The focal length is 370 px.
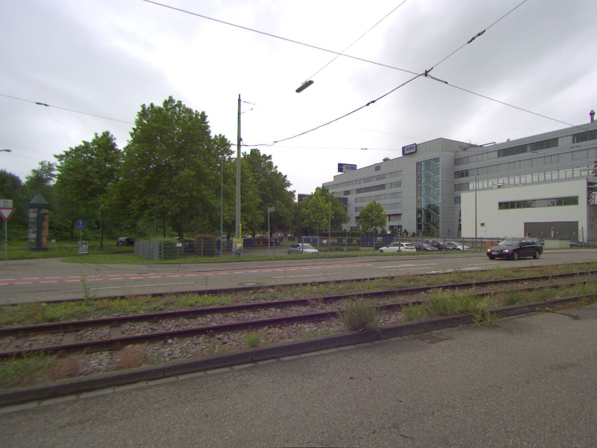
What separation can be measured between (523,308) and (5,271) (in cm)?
1965

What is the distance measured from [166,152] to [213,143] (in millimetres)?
9681

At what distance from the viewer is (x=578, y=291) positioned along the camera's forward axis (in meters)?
8.51

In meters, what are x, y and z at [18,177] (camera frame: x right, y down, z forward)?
(-41.84, -6.72, 57.38)

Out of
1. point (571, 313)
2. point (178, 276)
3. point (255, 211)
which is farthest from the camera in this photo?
point (255, 211)

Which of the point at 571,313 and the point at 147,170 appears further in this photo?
the point at 147,170

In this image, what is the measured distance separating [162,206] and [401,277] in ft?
97.5

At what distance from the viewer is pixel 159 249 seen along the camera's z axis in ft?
81.2

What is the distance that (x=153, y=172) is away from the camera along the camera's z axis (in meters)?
41.3

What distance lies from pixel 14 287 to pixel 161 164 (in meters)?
29.6

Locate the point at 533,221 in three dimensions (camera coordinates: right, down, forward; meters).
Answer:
(41.76, -0.39, 63.28)

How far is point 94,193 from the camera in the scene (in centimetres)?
4102

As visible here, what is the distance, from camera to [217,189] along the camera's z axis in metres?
45.8

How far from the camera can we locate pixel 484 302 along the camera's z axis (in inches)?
302

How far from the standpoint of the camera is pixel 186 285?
11374mm

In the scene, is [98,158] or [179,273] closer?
[179,273]

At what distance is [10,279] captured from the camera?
13.4 metres

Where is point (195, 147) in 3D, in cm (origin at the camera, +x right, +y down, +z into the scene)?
(-1007, -727, 3684)

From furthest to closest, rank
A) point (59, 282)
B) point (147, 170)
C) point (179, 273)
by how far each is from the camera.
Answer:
point (147, 170) > point (179, 273) > point (59, 282)

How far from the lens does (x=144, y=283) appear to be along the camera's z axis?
11.7 m

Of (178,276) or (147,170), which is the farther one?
(147,170)

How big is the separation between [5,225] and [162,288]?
71775mm

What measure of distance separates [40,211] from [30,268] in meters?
19.1
